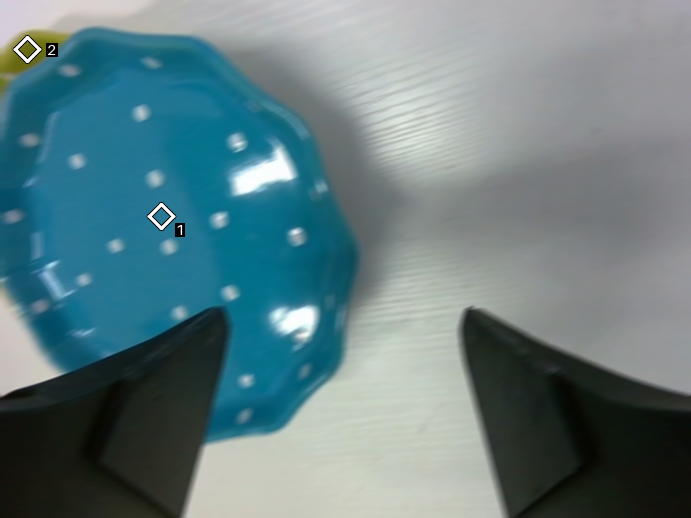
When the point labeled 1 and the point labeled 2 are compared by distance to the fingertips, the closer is the point labeled 1.
